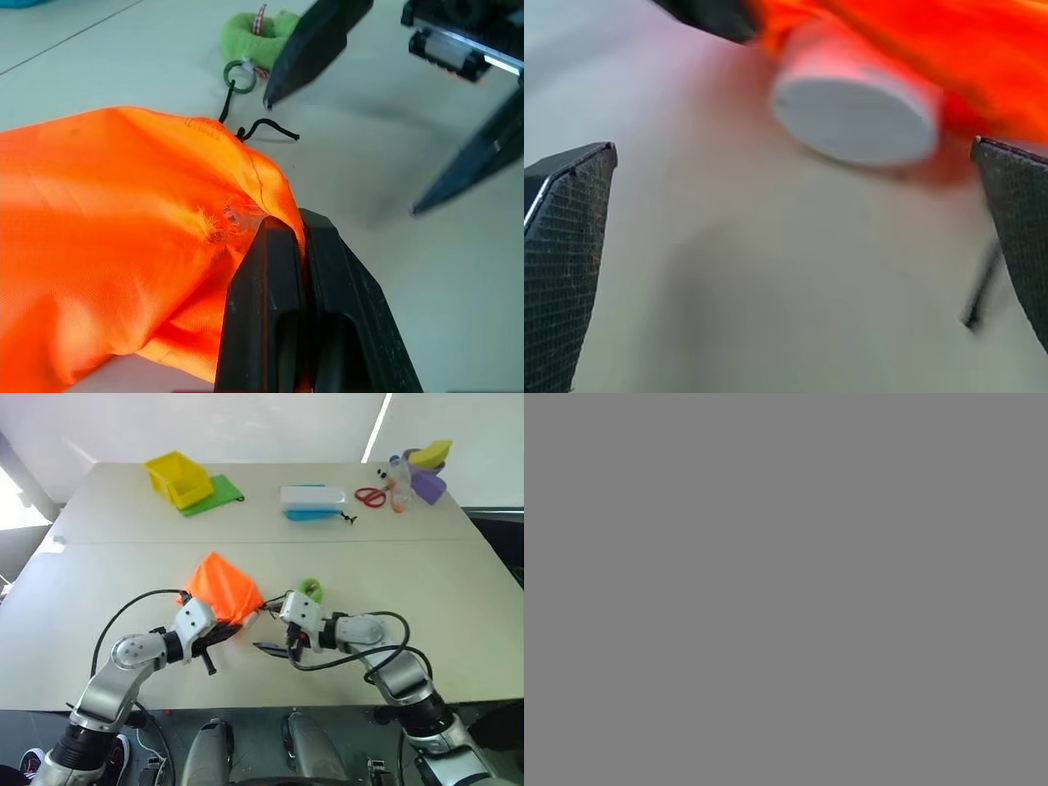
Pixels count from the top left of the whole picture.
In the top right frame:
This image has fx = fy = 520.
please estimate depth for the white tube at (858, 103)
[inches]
4.5 in

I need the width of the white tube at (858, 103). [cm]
4.0 cm

